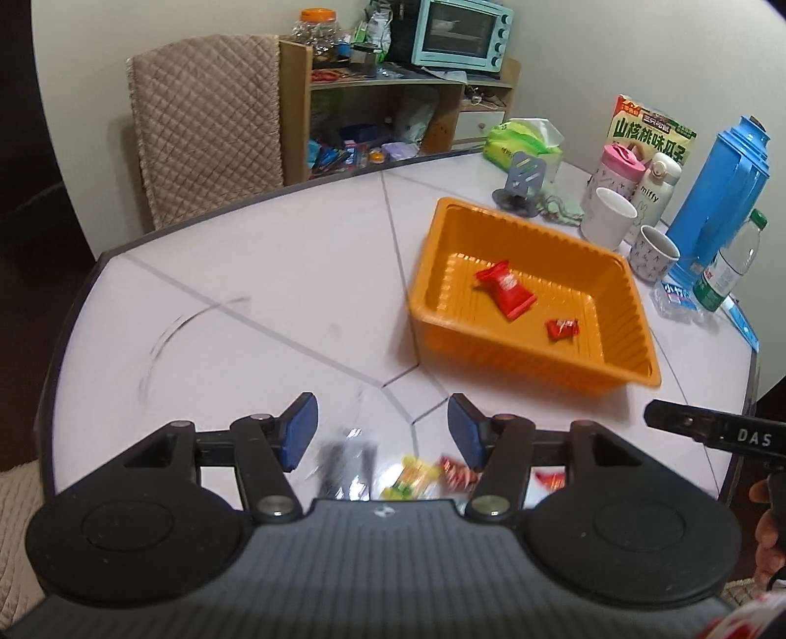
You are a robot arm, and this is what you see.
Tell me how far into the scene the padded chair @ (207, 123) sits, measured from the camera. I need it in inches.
33.1 inches
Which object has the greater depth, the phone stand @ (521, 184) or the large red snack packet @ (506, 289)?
the phone stand
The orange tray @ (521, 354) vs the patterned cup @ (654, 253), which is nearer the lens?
the orange tray
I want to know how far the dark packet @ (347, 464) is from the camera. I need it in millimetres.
259 millimetres
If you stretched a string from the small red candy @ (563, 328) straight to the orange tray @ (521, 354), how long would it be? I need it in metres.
0.101 metres
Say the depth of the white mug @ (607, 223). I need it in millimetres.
502 millimetres
